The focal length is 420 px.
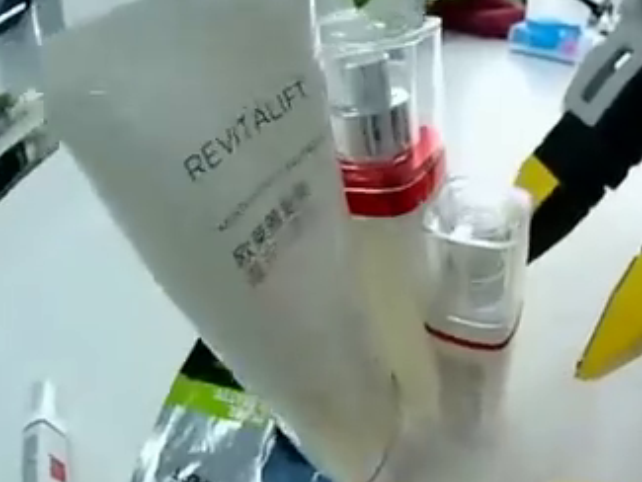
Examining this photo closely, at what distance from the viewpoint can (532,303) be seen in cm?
21.9

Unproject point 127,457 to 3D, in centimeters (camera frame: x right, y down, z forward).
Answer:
(-12.4, 11.4, 20.5)

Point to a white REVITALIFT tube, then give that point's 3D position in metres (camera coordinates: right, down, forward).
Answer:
(249, 210), at (-0.012, -0.005, 0.071)

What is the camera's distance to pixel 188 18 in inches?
2.19

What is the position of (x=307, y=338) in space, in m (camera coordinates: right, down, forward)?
(-0.003, 0.021, 0.089)

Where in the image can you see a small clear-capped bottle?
(473, 299)

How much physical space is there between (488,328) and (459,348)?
1.4cm

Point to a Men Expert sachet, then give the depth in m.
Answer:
[210, 467], 0.188 m

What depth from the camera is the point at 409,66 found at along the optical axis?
10.3 centimetres

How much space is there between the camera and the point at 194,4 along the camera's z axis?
0.184ft

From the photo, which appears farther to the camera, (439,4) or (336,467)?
(439,4)

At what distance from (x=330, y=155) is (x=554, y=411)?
0.536 ft

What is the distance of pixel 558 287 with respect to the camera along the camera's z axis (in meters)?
0.223

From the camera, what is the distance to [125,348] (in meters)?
0.274

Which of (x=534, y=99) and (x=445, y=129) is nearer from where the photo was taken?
(x=445, y=129)

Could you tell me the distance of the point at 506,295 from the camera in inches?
4.14

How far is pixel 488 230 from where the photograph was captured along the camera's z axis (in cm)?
10.0

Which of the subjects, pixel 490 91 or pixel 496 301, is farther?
pixel 490 91

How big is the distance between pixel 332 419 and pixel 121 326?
0.245 metres

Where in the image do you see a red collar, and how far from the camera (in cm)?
[392,186], 11.0 cm

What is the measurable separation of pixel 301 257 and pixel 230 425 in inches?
6.15
